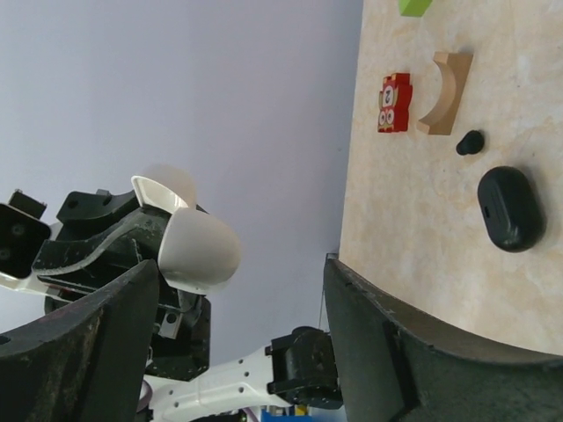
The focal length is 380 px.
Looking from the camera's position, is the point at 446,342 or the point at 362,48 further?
the point at 362,48

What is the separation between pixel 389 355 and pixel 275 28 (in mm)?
677

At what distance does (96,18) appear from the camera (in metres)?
0.61

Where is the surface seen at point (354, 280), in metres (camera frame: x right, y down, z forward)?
(0.022, 0.021, 0.117)

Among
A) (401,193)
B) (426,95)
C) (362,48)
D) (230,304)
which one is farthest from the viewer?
(230,304)

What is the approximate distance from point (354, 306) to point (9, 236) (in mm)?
238

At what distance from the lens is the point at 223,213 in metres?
0.73

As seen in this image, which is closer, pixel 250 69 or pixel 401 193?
pixel 401 193

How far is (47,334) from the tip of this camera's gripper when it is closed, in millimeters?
82

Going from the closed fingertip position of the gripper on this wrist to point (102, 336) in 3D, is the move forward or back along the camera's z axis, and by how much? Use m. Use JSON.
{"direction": "back", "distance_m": 0.064}

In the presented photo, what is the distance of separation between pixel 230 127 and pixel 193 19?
0.628 ft

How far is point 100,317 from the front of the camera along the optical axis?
0.09m

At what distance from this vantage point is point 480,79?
350 mm

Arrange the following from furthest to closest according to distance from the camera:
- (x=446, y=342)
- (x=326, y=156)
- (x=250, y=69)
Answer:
(x=326, y=156) > (x=250, y=69) > (x=446, y=342)

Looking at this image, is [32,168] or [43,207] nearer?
[43,207]

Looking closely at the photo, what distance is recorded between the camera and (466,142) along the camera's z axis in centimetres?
34.9

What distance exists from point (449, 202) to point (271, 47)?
0.43 m

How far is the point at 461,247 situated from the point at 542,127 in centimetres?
13.0

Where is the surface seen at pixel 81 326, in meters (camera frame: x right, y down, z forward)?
(-0.043, 0.025, 0.077)

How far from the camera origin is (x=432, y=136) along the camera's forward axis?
0.42 m

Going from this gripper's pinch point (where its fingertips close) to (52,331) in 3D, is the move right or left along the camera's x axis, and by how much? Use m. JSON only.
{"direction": "left", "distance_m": 0.031}

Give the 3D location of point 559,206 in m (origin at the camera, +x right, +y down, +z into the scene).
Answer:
(0.188, -0.003, 0.271)

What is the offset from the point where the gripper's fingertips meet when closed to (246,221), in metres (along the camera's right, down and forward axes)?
(-0.053, -0.002, 0.595)

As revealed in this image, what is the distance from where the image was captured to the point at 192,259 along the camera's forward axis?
0.13 metres

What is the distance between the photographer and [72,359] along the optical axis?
0.227ft

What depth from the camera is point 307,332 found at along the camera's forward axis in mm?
474

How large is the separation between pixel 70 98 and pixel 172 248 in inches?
25.23
